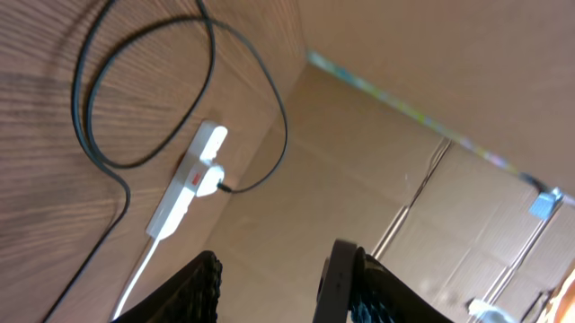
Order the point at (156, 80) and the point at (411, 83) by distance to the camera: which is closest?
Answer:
The point at (156, 80)
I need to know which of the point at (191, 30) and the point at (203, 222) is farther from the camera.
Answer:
The point at (203, 222)
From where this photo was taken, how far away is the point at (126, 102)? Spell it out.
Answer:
Twenty-eight centimetres
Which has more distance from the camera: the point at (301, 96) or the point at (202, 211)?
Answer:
The point at (301, 96)
